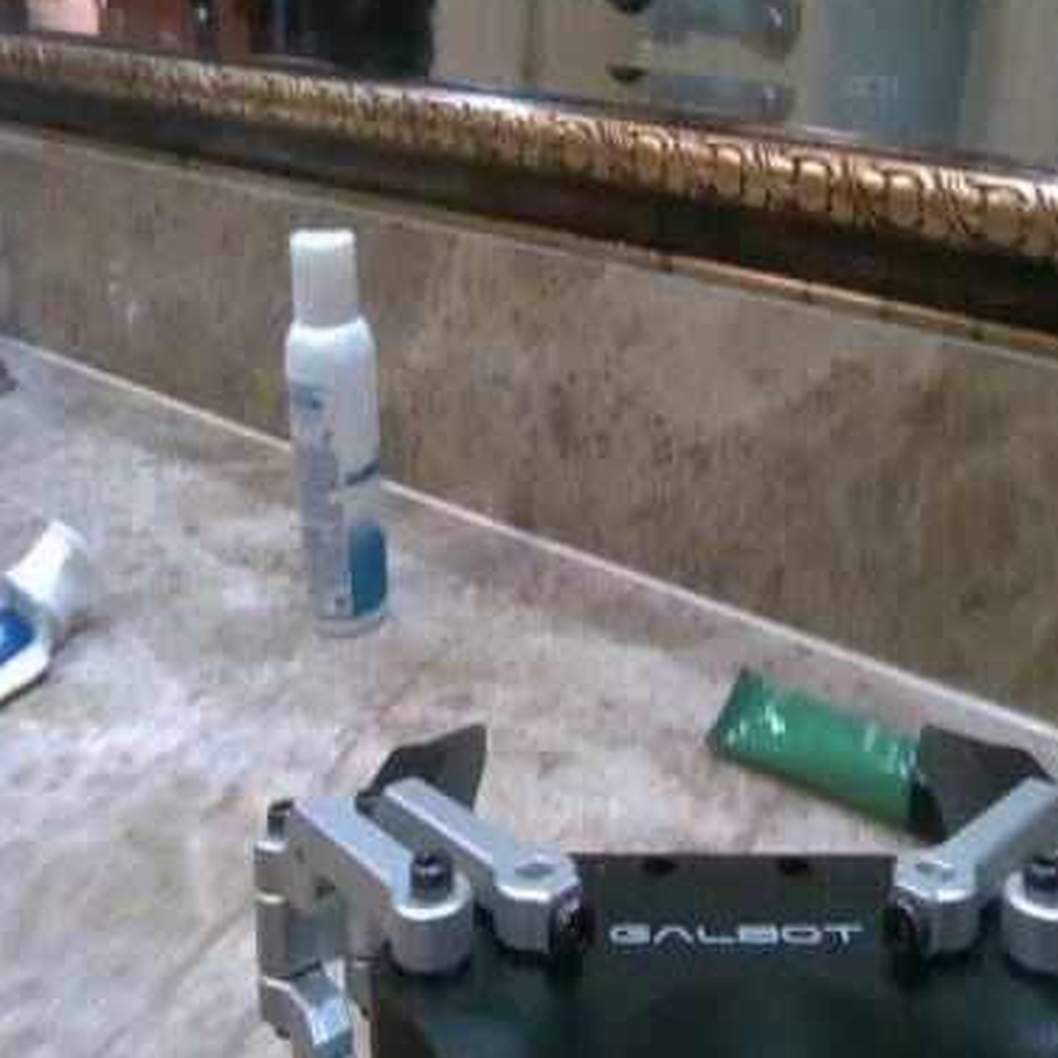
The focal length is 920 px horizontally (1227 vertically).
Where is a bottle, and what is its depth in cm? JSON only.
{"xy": [339, 431], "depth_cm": 40.5}
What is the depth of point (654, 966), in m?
0.117
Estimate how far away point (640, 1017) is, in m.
0.109
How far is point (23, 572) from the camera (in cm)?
40.3
